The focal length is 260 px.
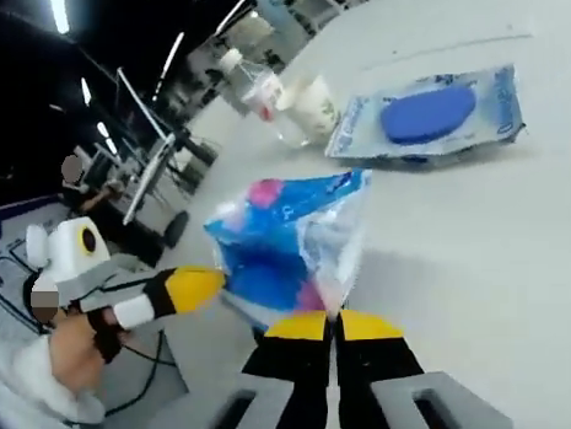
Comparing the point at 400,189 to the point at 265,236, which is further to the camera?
the point at 400,189

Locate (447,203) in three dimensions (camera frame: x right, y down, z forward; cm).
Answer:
(12.1, -0.7, 16.9)

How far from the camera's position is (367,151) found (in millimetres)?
250

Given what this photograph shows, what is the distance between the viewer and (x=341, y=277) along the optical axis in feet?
0.343

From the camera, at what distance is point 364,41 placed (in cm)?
46.9

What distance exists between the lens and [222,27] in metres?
4.101

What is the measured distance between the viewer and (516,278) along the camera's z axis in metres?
0.106

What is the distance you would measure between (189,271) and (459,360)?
0.647 ft

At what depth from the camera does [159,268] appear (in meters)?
0.629

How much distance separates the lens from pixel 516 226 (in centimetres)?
11.9

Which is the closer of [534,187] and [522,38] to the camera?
[534,187]

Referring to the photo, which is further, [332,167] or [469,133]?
[332,167]

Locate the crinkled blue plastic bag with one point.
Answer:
(289,245)

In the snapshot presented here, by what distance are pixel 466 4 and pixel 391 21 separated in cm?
19.7

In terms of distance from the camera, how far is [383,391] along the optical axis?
0.051 metres

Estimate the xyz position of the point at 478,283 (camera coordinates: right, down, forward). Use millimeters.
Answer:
(117, 46, 125)

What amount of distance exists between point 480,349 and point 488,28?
15.54 inches

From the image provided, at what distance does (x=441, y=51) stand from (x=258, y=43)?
5.020m
